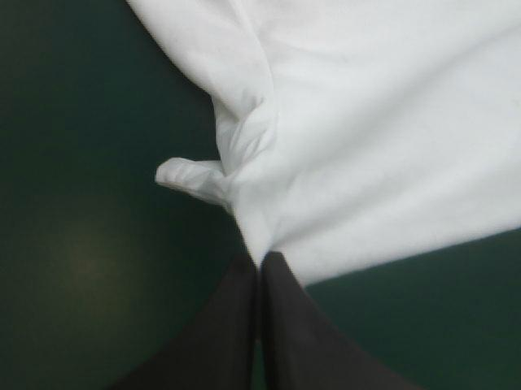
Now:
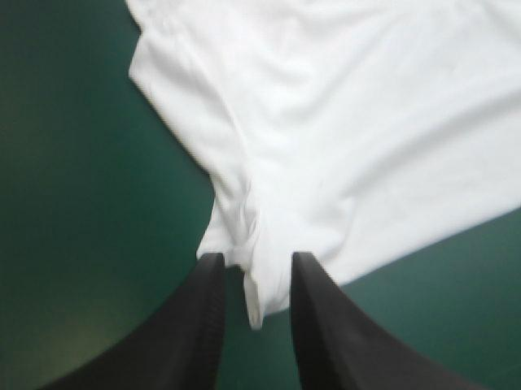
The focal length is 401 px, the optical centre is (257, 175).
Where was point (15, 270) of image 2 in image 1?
out of view
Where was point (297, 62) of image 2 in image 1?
[376, 39]
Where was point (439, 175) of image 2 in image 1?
out of view
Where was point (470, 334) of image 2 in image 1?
out of view
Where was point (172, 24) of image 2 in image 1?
out of view
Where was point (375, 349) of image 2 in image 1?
on the gripper
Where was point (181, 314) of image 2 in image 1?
on the gripper
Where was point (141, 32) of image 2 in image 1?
out of view
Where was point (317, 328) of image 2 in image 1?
on the gripper
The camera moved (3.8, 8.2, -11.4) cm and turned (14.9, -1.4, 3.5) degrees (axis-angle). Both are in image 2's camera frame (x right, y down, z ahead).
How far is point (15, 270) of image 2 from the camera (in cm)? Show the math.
Same point in image 1: out of view, so can't triangulate
Estimated depth ≈ 33.9 cm
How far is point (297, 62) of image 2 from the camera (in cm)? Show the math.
Same point in image 1: (376, 39)
Lens distortion: small
Corrected for the turn = (376, 39) rotated by (-14.9, 1.4, -3.5) degrees = (375, 141)
Parallax in y = 141 − 62 = 79 px
Pixels from centre = 141 − 175 = -34 px
Depth = (focal length × move down − pixels from centre × move ahead) ÷ parallax = (401 × 8.2 − (-34) × (-11.4)) ÷ 79 = (3288.2 − 387.6) ÷ 79 = 2900.6 ÷ 79 = 36.7 cm
